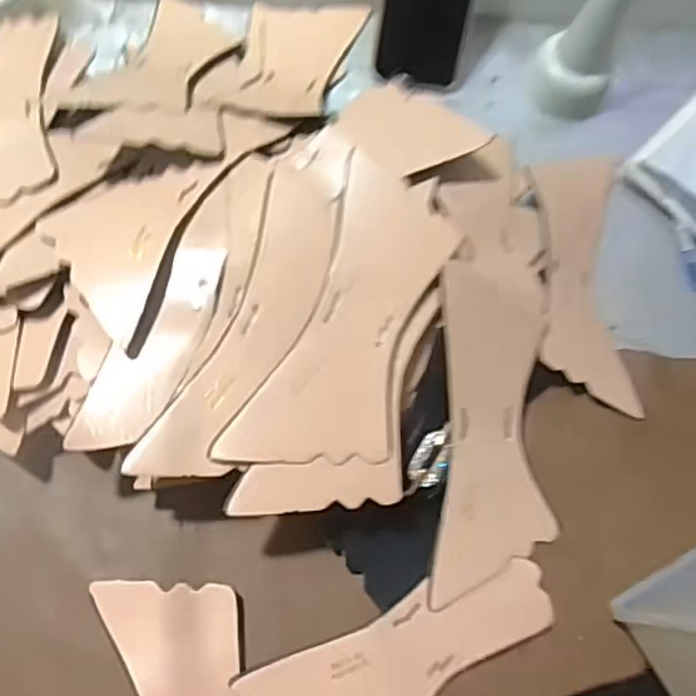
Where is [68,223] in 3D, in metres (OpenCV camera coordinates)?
(-0.186, -0.083, 0.456)

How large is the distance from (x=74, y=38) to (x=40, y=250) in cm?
25.3

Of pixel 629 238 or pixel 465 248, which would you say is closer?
pixel 465 248

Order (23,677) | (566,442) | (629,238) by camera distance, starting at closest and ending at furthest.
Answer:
1. (23,677)
2. (566,442)
3. (629,238)

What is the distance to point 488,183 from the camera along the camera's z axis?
527 mm

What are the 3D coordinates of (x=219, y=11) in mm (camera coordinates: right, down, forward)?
(-118, -309, 635)

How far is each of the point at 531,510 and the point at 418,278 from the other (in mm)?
179

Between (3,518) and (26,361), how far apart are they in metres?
0.11

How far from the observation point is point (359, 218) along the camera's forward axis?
1.547ft

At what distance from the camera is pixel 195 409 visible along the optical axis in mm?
430

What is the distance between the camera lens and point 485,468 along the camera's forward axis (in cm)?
49.5

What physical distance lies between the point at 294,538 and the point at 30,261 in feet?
0.83

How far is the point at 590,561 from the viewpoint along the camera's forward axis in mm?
499

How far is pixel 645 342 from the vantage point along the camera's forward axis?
566 mm

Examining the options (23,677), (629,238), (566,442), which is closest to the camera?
(23,677)

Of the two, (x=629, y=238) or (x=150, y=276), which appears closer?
(x=150, y=276)

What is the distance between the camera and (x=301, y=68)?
23.74 inches

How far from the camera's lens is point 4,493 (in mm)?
467

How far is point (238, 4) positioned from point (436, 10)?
0.618 ft

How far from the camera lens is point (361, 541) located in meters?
0.48

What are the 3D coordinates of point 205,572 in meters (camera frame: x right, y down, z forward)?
(-0.096, 0.151, 0.474)

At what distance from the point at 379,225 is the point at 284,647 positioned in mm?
284

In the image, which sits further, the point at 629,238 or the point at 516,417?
the point at 629,238
